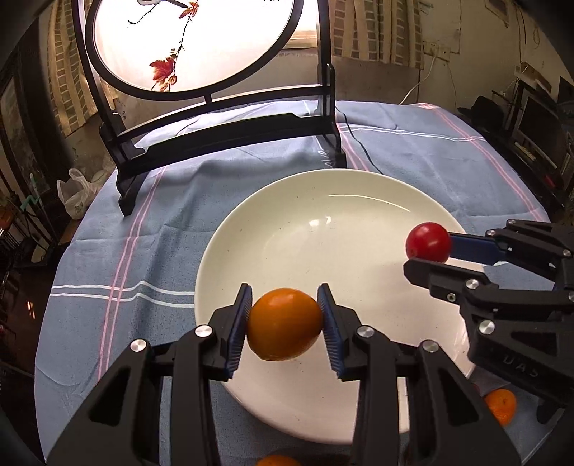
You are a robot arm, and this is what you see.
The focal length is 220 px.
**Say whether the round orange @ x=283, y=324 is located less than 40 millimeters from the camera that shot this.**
No.

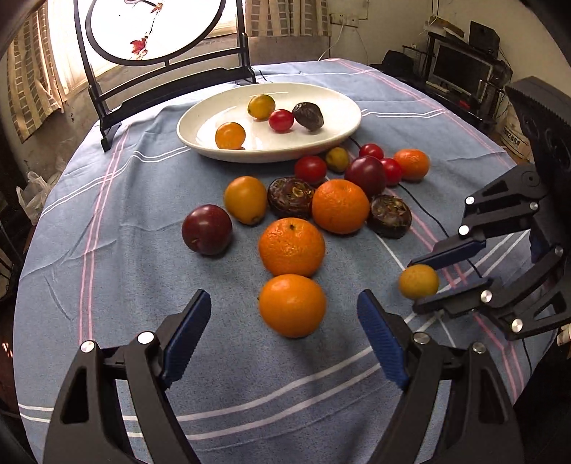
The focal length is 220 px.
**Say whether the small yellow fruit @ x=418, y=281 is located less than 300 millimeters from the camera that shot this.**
Yes.

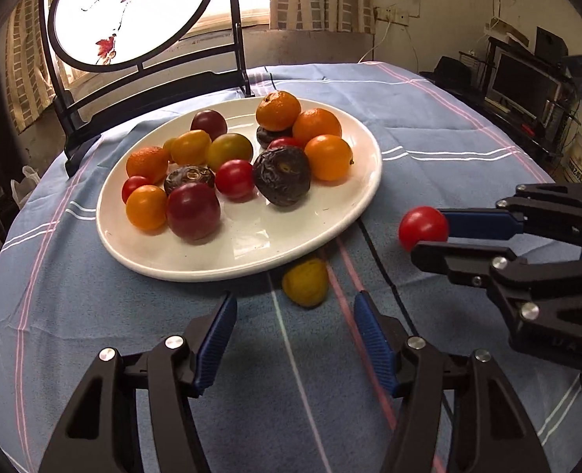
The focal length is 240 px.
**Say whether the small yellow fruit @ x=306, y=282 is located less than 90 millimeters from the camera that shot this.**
No.

